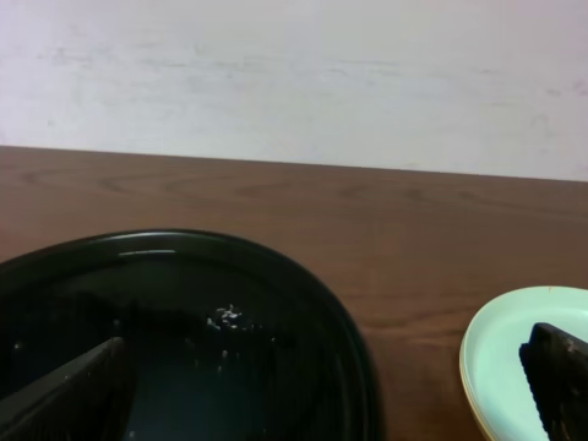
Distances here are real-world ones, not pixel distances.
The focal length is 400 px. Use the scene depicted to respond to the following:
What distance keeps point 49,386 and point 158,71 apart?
1.848 feet

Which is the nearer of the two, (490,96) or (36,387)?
(36,387)

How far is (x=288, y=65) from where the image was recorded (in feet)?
1.78

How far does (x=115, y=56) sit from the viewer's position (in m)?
0.56

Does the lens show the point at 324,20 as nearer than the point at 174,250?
No

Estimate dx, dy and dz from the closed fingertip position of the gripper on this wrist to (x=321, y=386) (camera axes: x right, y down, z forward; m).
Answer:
(0.014, 0.080, 0.178)

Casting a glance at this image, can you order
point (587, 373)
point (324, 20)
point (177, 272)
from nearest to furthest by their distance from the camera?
1. point (587, 373)
2. point (177, 272)
3. point (324, 20)

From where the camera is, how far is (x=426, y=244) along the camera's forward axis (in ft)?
1.44

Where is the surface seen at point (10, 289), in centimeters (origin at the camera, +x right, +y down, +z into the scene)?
(-24.0, 5.9, 35.1)

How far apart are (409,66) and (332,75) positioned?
0.349 ft

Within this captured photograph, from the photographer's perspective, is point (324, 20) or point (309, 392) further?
point (324, 20)

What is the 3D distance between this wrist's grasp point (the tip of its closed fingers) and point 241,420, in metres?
0.19

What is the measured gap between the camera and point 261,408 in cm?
26.1

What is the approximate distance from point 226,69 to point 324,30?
14.4 centimetres

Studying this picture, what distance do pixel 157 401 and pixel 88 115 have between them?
490 mm

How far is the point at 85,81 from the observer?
22.92 inches

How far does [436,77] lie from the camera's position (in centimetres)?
54.0

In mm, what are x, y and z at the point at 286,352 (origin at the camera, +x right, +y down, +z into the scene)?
(-5, 99, 299)

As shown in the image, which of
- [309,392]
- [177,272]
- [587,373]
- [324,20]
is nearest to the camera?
[587,373]

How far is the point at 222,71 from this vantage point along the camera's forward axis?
0.56 metres

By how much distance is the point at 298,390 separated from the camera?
0.892 ft

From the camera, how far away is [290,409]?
259 millimetres

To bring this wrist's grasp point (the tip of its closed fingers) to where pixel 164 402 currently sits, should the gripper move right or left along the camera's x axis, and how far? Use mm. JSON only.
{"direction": "left", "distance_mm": 90}

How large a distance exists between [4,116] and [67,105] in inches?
4.26

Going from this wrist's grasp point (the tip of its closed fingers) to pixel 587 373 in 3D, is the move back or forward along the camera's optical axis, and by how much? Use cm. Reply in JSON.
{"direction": "back", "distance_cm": 2.5}

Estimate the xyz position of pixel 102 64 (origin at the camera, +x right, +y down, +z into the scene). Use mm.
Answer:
(-266, -218, 567)

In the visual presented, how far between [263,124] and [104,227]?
0.26m
